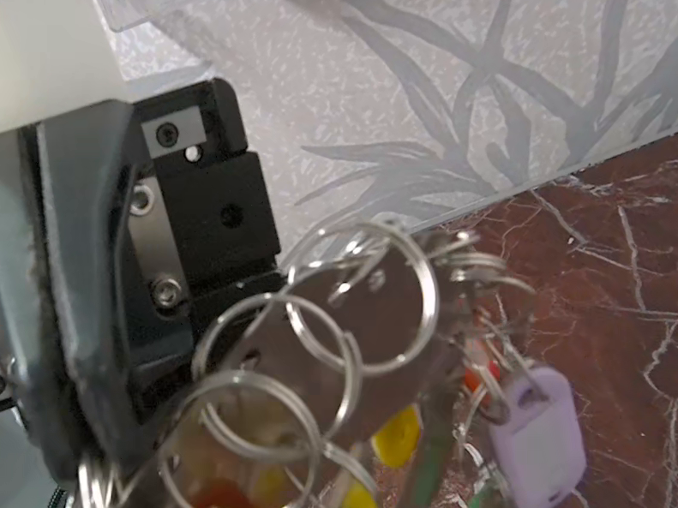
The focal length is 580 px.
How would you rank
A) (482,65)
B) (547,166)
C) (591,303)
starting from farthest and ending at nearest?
(547,166) → (482,65) → (591,303)

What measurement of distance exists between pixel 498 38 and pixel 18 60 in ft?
2.211

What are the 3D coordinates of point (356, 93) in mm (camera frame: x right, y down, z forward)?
(11, -176, 714)

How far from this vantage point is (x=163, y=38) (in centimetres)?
62.1

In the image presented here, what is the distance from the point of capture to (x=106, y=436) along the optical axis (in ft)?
0.209

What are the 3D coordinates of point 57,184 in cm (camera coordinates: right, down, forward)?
(-4.8, -1.1, 9.1)

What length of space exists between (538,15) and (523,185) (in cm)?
19.6

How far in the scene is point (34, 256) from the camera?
0.249 ft

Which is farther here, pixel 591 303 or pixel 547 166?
pixel 547 166

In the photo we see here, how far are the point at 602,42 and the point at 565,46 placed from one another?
4.1cm

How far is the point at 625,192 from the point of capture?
0.691m

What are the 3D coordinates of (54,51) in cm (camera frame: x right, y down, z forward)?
(-6.9, -4.6, 12.9)

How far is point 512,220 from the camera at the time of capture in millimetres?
700

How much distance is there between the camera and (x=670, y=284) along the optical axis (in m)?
0.583

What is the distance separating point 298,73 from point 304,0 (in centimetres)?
7.3

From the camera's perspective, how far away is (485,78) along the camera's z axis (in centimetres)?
74.7

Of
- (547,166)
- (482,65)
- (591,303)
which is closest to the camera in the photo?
(591,303)

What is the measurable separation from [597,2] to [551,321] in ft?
1.193

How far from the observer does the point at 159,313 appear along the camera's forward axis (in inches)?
4.97

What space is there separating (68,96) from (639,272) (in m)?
0.568

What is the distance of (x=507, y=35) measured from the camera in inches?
28.68
